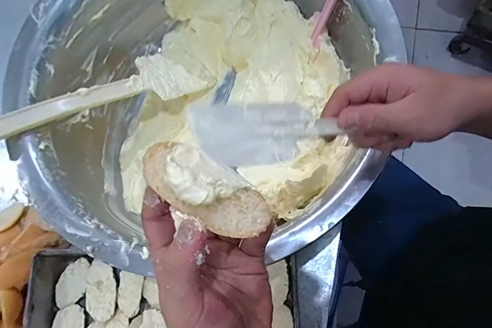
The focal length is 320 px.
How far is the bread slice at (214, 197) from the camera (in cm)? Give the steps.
Edges: (146, 151), (266, 229)
Real size ≈ 8.2 cm
Apparent size = √((266 - 146)² + (229 - 151)²) = 143 px
Depth = focal length × real size / apparent size = 320 × 8.2 / 143 = 18.3 cm
